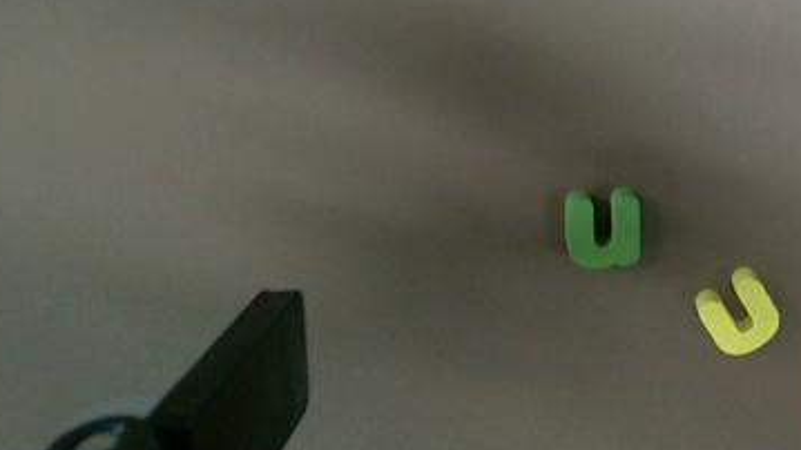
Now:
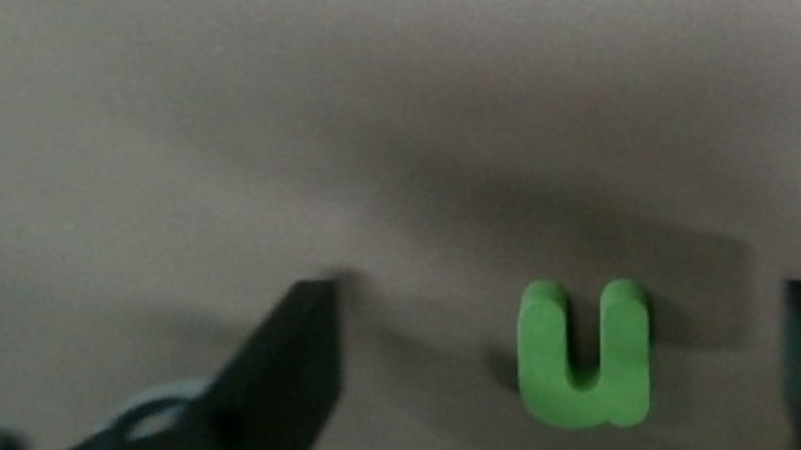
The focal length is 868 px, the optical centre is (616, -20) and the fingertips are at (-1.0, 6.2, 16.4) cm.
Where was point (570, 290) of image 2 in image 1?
[593, 193]
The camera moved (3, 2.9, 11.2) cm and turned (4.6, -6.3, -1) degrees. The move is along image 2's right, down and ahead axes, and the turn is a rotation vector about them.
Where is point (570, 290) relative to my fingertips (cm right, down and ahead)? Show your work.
Match in image 1: (593, 193)
Lens distortion: small
Without the rotation = (593, 193) rotated by (-4.6, 6.3, 1) degrees = (685, 270)
Shift in x = 685 - 570 = 115 px
Pixels from centre = 685 - 616 = 69 px
Depth = (focal length * move right - pixels from centre * move ahead) / shift = (868 * 3 - 69 * 11.2) / 115 = (2604 - 772.8) / 115 = 1831.2 / 115 = 15.9 cm
Right of the camera = (x - centre x) * depth / focal length = (570 - 616) * 15.9 / 868 = -0.8 cm
Down from the camera = (y - centre y) * depth / focal length = (290 - (-20)) * 15.9 / 868 = 5.7 cm
Offset = (right, down, depth) - fingertips = (-0.8, 5.7, 15.9) - (-1.0, 6.2, 16.4) = (0.2, -0.5, -0.5) cm
Between the fingers? yes
